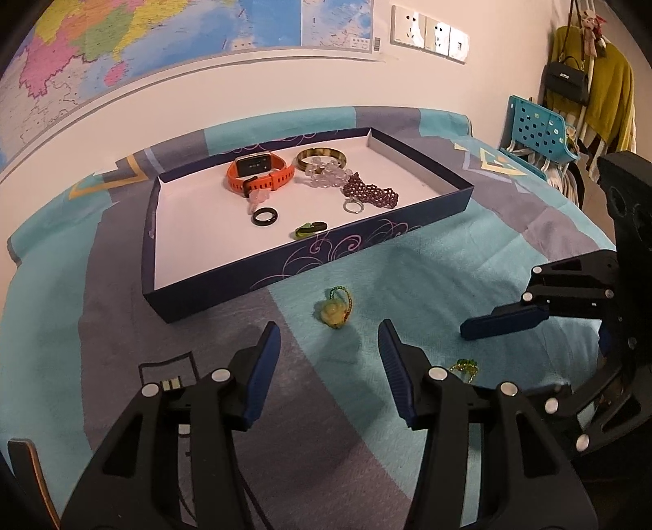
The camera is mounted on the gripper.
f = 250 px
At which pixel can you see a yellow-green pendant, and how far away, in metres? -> <334, 312>, 0.148m
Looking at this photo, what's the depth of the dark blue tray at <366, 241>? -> 0.188m
